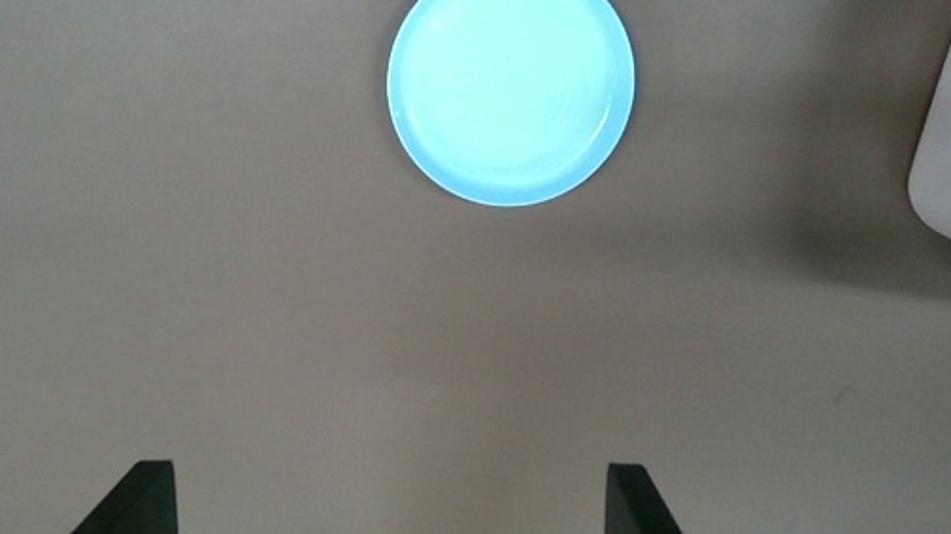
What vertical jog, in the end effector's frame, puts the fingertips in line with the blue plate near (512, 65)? Shift 152 millimetres up.
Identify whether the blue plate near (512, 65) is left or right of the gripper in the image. Right, as far as I can tell.
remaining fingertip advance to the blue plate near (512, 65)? 408 millimetres or so.
